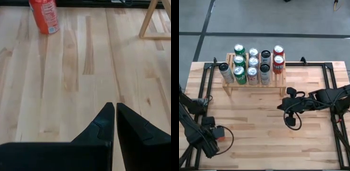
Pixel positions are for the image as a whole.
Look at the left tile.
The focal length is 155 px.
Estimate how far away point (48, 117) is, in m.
0.341
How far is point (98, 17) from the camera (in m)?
0.517
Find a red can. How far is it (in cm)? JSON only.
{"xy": [45, 15], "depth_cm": 39.7}
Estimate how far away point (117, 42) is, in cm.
47.1
